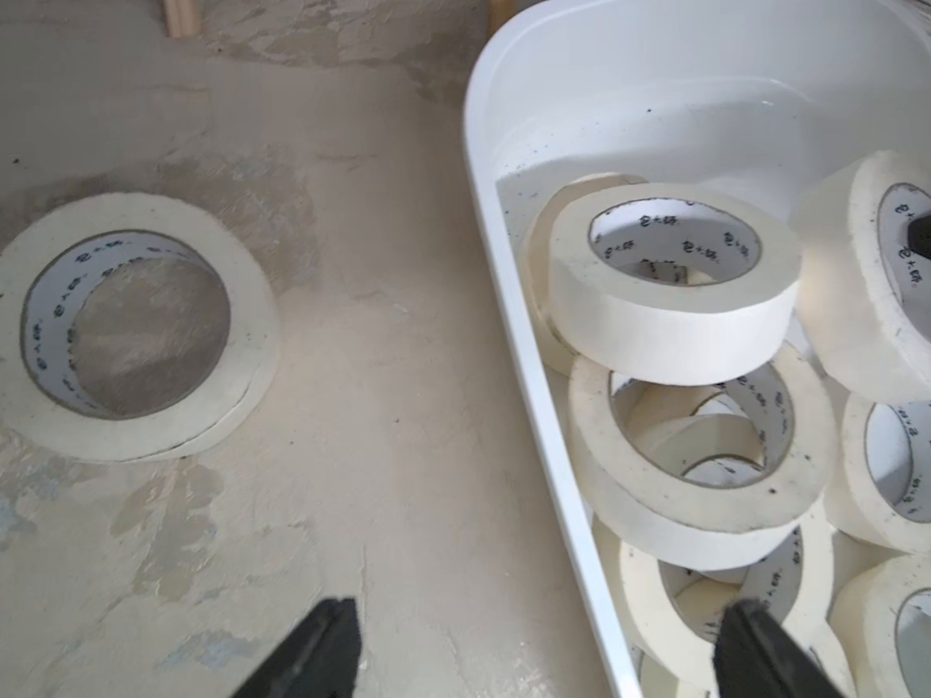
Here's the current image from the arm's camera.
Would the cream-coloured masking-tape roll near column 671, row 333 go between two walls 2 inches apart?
no
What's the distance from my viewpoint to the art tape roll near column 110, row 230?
Somewhere near 23.8 centimetres.
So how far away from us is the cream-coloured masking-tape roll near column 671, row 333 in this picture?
I'd say 21.4 centimetres.
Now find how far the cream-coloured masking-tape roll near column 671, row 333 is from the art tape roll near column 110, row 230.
Looks like 24.9 centimetres.
